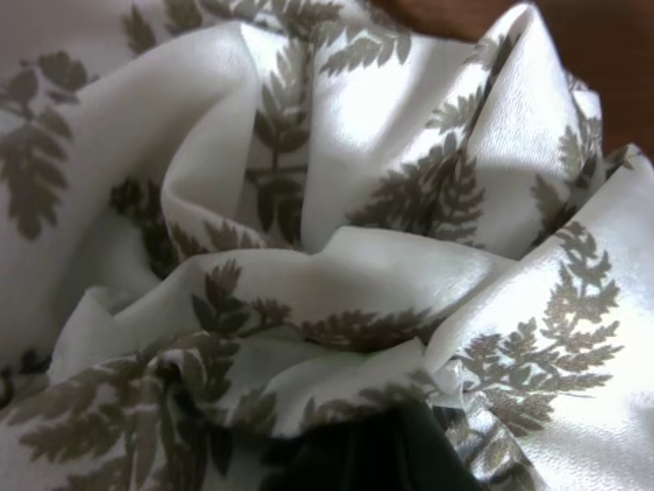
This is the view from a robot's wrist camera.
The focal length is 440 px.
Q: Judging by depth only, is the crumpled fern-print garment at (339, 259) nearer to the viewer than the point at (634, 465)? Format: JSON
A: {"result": true}
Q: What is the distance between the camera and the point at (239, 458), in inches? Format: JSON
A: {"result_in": 3.6}
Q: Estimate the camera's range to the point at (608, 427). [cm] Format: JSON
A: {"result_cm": 11.6}
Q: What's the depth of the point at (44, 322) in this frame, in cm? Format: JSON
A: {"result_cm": 10.0}
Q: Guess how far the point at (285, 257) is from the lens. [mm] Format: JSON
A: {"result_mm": 96}
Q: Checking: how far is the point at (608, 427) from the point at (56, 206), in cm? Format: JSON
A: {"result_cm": 14.9}
